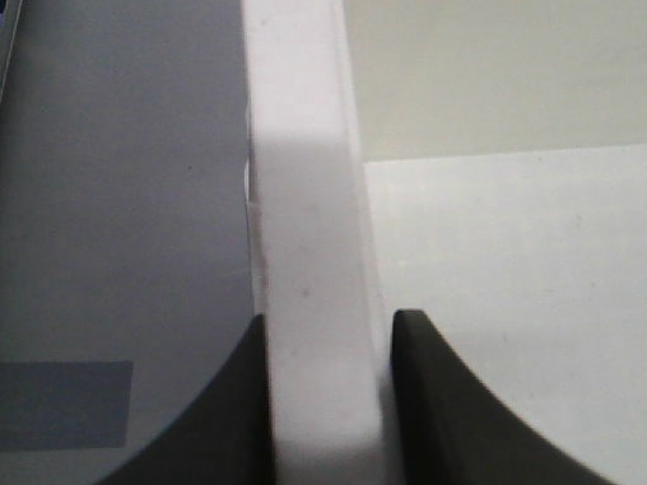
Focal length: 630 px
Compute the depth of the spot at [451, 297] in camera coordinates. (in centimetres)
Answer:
Looks like 31.8 cm.
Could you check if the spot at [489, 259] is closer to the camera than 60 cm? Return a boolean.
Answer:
true
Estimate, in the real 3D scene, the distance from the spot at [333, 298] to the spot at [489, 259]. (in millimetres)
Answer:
Estimated: 244 mm.
